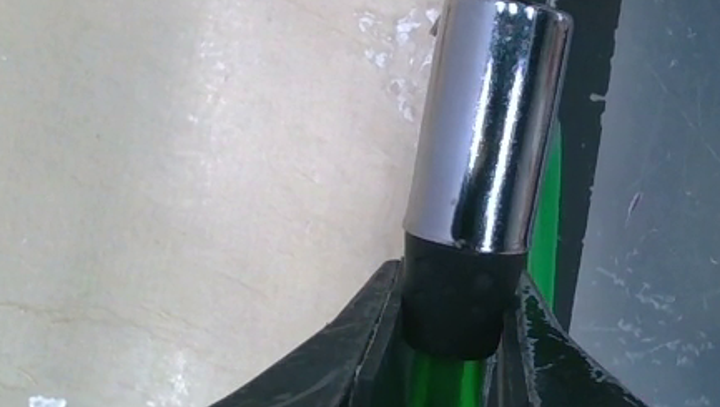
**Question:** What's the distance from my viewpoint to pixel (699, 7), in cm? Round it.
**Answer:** about 47 centimeters

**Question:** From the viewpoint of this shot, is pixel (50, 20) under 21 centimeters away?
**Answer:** no

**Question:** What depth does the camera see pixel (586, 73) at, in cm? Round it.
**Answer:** about 46 centimeters

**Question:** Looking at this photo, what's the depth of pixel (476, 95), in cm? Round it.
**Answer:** about 11 centimeters

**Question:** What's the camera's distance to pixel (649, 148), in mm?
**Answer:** about 460 millimeters

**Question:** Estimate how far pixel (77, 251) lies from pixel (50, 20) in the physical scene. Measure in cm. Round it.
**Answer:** about 13 centimeters

